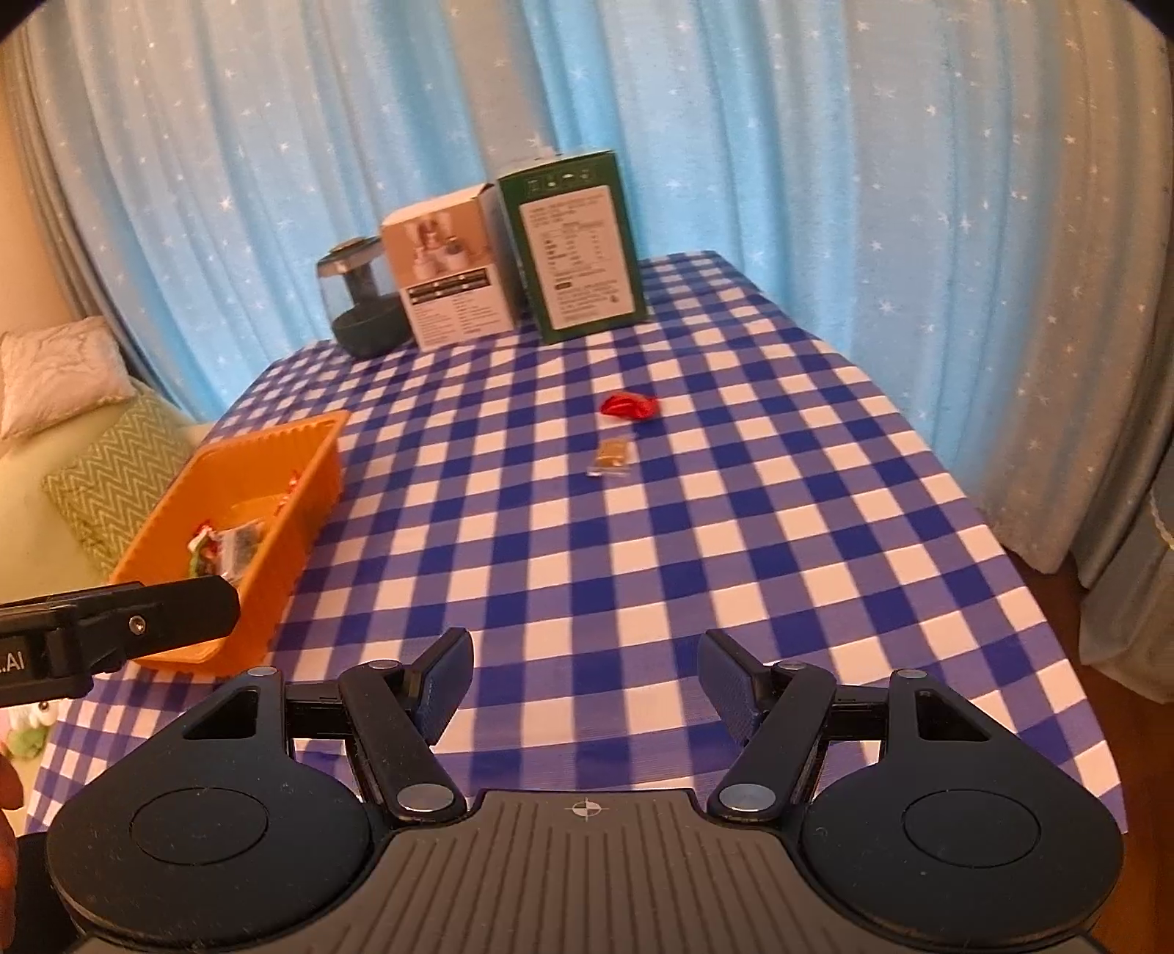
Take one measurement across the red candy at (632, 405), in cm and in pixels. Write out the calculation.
Actual size ≈ 4.6 cm
Edge pixels: (604, 400), (658, 411)
Apparent size = √((658 - 604)² + (411 - 400)²) = 55 px
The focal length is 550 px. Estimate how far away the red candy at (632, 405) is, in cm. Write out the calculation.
Depth = focal length · actual size / apparent size = 550 · 4.6 / 55 = 46.0 cm
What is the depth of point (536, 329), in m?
0.649
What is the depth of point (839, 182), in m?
0.675
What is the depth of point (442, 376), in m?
0.606
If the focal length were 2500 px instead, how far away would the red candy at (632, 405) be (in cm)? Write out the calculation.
Depth = focal length · actual size / apparent size = 2500 · 4.6 / 55 = 209.1 cm
